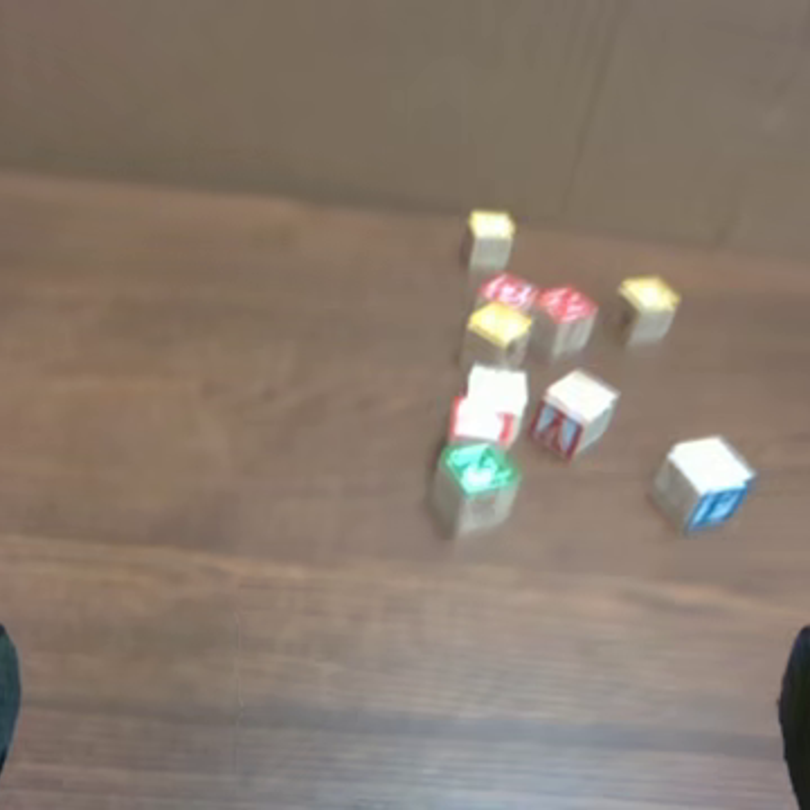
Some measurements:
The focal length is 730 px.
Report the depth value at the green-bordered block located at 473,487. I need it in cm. Its depth is about 34.1 centimeters.
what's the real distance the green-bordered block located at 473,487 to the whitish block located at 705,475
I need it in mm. Close to 122 millimeters.
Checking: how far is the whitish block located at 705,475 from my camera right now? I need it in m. Depth: 0.366 meters.
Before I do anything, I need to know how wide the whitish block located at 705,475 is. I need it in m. It measures about 0.049 meters.
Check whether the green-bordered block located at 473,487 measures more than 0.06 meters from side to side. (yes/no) No
